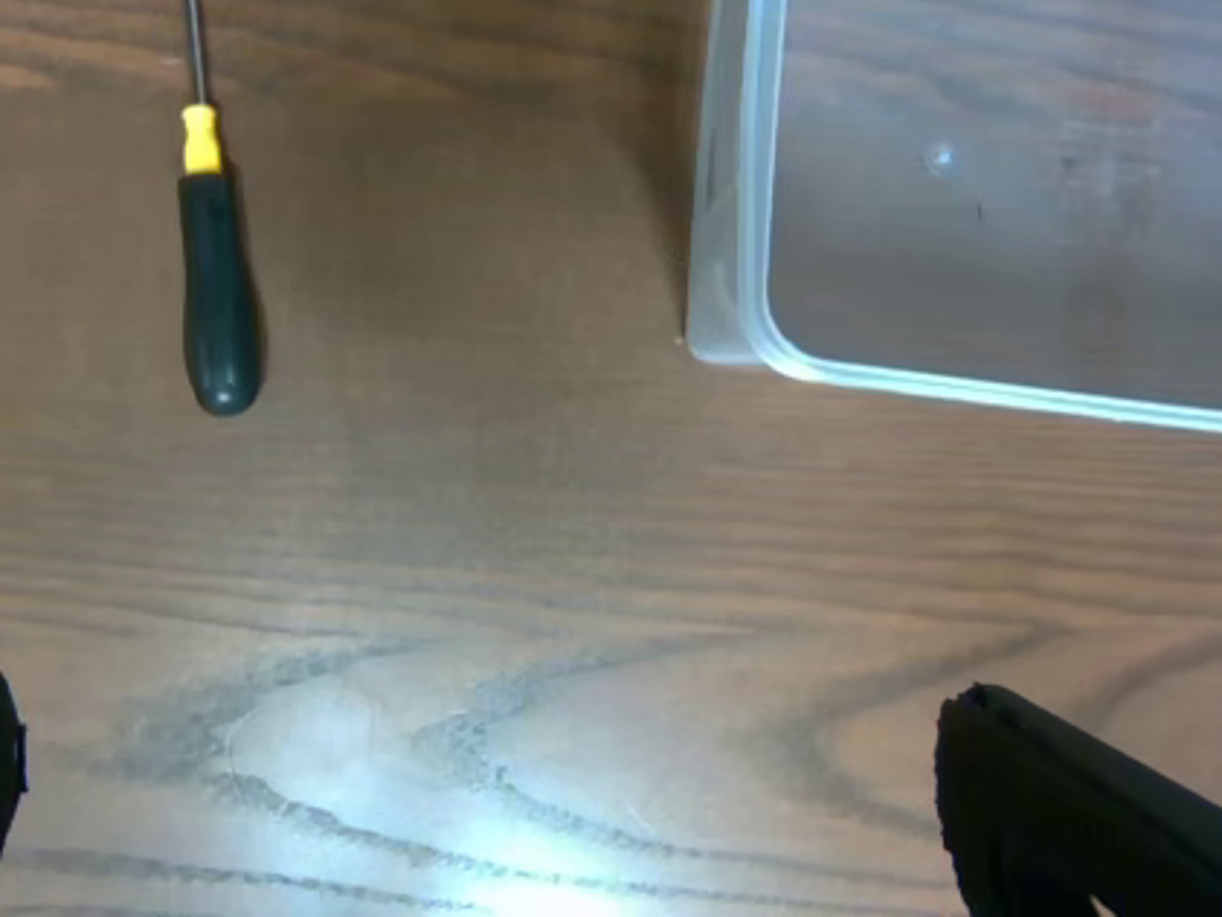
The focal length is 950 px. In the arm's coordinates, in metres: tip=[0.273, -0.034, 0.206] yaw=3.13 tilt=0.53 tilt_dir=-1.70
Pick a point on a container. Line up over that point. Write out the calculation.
Container: pixel (1052, 175)
Where the gripper would land: (431, 544)
Error right in the image ≈ 0.216 m
Error up in the image ≈ 0.132 m
Image right, in the arm's axes = (cos(yaw), sin(yaw)) = (cos(3.13), sin(3.13)) = (-1.000, 0.012)
Image up, in the arm's axes = (-sin(yaw), cos(yaw)) = (-0.012, -1.000)
Move = error right * image right + error up * image up = 0.216 * (-1.000, 0.012) + 0.132 * (-0.012, -1.000) = (-0.218, -0.129) m
New position = tip + move = (0.273, -0.034) + (-0.218, -0.129) = (0.055, -0.163) m
Length of the move = sqrt((-0.218)^2 + (-0.129)^2) = 0.253 m
Already lined up (within 0.02 m)? 0.253 >= 0.02, so no
